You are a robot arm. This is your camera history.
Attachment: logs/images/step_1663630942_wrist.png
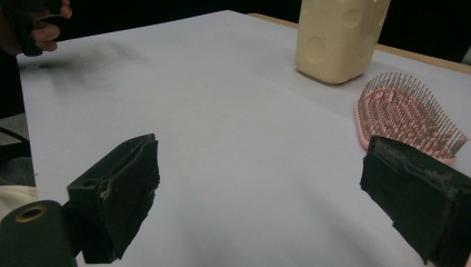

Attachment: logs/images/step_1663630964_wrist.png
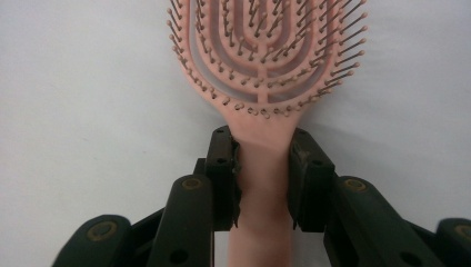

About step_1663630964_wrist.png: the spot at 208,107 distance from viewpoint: 12 cm.
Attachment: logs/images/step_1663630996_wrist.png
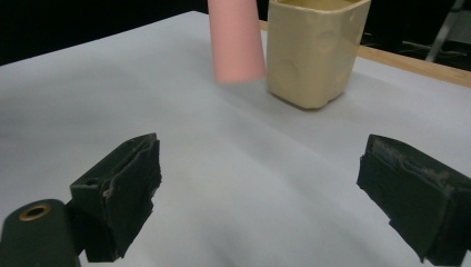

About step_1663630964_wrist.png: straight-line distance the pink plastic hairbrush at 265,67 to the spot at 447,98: 9 cm.
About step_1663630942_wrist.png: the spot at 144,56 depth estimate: 42 cm.
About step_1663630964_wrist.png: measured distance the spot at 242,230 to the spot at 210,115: 6 cm.
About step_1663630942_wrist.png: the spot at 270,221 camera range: 17 cm.
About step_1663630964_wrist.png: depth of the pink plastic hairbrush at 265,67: 7 cm.
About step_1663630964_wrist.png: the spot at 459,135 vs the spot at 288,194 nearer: The spot at 288,194.
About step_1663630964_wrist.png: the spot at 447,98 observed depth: 11 cm.
